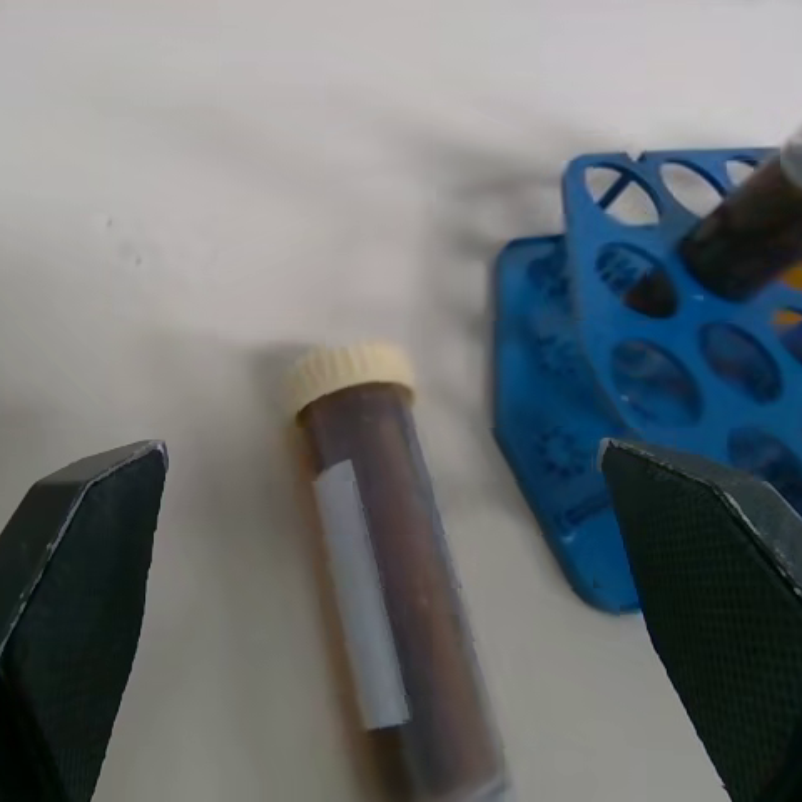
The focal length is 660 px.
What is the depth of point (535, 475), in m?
0.20
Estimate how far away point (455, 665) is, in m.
0.14
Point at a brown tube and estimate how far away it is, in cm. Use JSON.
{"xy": [416, 677], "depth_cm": 13.9}
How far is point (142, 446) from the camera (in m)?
0.09
